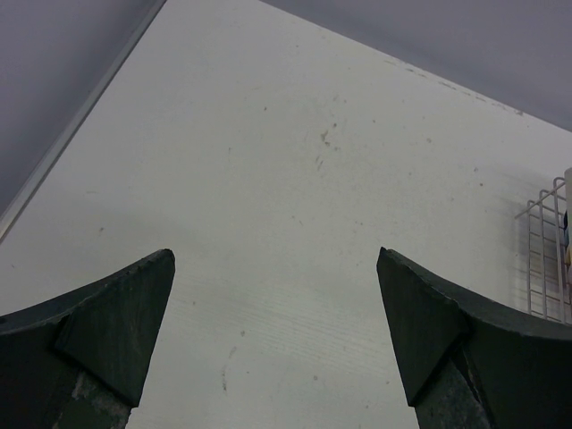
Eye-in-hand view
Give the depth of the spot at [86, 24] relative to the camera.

17.3 inches

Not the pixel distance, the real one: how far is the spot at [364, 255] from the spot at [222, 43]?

15.2 inches

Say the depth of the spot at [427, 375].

3.8 inches

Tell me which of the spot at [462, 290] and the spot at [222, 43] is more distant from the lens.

The spot at [222, 43]

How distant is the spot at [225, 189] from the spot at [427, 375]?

14.7 inches

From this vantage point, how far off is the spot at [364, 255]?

17.8 inches

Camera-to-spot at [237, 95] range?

19.8 inches

